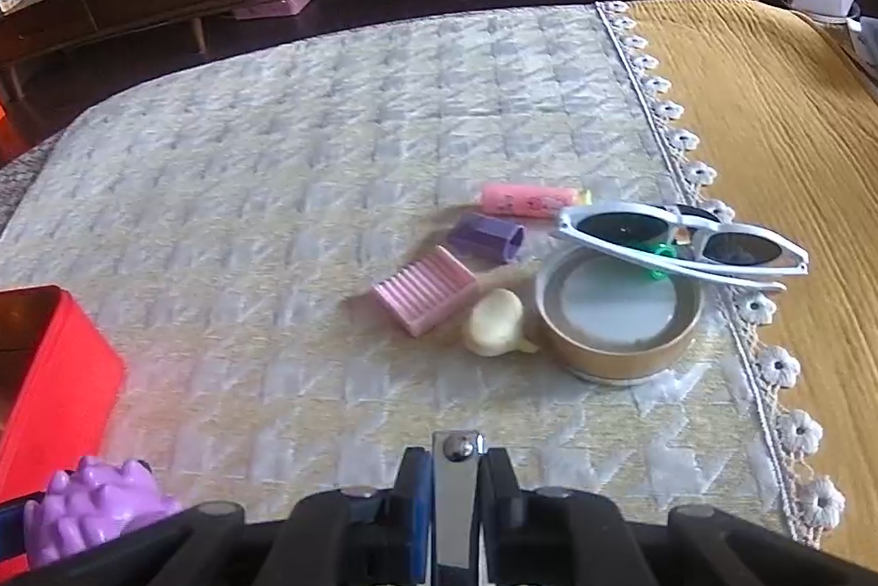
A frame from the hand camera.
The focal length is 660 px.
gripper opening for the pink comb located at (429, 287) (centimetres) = 4
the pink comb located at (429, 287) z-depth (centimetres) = 33
